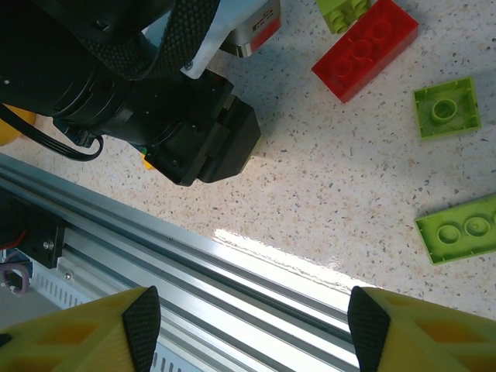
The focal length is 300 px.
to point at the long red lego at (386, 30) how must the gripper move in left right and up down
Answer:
Right 0.087 metres, up 0.078 metres.
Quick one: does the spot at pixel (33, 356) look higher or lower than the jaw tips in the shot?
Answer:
Lower.
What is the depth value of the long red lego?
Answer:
0.196 metres.
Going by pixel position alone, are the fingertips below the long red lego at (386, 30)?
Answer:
Yes.
